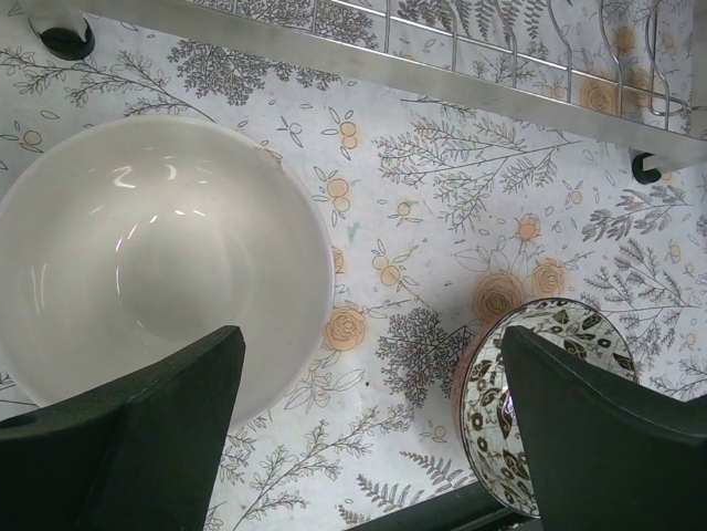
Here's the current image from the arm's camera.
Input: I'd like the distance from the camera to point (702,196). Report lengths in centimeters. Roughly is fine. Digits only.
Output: 36
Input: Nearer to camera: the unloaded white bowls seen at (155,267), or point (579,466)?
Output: point (579,466)
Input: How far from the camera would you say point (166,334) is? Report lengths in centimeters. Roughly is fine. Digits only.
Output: 23
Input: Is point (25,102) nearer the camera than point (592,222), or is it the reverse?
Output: point (25,102)
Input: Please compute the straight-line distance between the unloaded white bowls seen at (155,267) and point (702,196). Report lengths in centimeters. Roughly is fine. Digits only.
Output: 40
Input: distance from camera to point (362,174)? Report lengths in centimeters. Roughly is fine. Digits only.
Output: 29
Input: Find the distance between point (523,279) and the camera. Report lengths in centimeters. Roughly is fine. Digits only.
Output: 31
